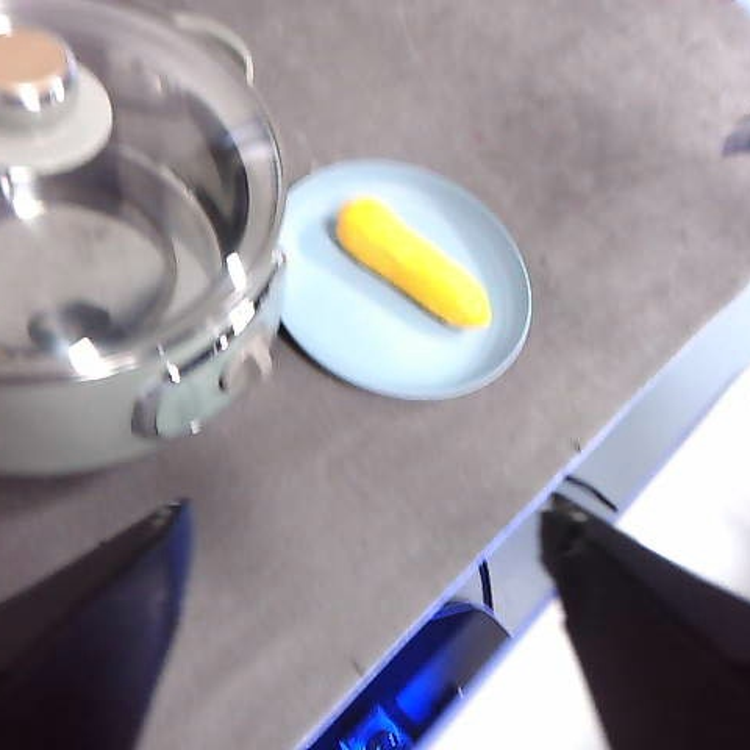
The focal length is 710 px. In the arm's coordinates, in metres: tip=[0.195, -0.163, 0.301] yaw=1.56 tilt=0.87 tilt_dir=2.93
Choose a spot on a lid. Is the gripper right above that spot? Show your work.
Lid: pixel (60, 132)
Going straight down, the gripper lands at: (245, 677)
Gap right in the picture ~ -0.107 m
Gap up in the picture ~ 0.203 m
Picture right, in the arm's axes = (cos(yaw), sin(yaw)) = (cos(1.56), sin(1.56)) = (0.011, 1.000)
Picture up, in the arm's axes = (-sin(yaw), cos(yaw)) = (-1.000, 0.011)
Move = gap right * picture right + gap up * picture up = -0.107 * (0.011, 1.000) + 0.203 * (-1.000, 0.011) = (-0.204, -0.105) m
Goal = tip + move = (0.195, -0.163) + (-0.204, -0.105) = (-0.009, -0.268) m
Length of the move = sqrt((-0.204)**2 + (-0.105)**2) = 0.229 m
Lined up (within 0.02 m)? 0.229 >= 0.02, so no
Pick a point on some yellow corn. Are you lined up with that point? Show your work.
Yellow corn: pixel (372, 233)
Going straight down, the gripper lands at: (245, 677)
Gap right in the picture ~ 0.065 m
Gap up in the picture ~ 0.285 m
Picture right, in the arm's axes = (cos(yaw), sin(yaw)) = (cos(1.56), sin(1.56)) = (0.011, 1.000)
Picture up, in the arm's axes = (-sin(yaw), cos(yaw)) = (-1.000, 0.011)
Move = gap right * picture right + gap up * picture up = 0.065 * (0.011, 1.000) + 0.285 * (-1.000, 0.011) = (-0.284, 0.068) m
Goal = tip + move = (0.195, -0.163) + (-0.284, 0.068) = (-0.089, -0.095) m
Length of the move = sqrt((-0.284)**2 + 0.068**2) = 0.292 m
Lined up (within 0.02 m)? 0.292 >= 0.02, so no
